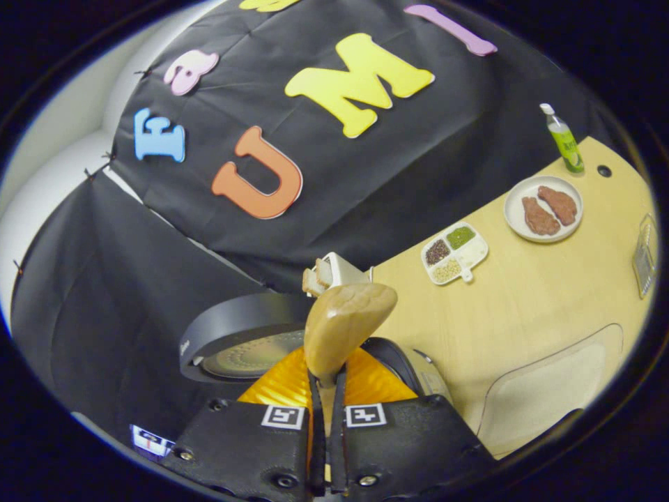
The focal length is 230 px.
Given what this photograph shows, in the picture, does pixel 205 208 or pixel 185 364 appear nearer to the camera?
pixel 185 364

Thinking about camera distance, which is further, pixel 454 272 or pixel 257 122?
pixel 257 122

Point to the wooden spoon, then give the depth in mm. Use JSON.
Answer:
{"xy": [347, 325], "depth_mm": 83}

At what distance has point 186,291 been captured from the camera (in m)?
0.808

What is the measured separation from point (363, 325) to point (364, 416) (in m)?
0.042

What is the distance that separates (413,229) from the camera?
0.708 metres

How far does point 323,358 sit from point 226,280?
2.794 ft

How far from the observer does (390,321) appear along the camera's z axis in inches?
21.01

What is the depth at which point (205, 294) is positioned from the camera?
32.92 inches

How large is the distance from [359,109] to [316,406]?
26.73 inches

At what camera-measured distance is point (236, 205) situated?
2.254 feet

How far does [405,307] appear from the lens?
0.529m

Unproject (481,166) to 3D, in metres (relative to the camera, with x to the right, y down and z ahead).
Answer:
(0.452, -0.288, 0.524)

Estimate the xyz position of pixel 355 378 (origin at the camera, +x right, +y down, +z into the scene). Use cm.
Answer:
(1.2, 7.3, 9.6)

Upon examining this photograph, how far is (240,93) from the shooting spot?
1.537 feet

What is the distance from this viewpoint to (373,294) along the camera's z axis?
0.088 metres

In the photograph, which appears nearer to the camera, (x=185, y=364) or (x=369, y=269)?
(x=185, y=364)

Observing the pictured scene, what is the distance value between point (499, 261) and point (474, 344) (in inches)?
8.15
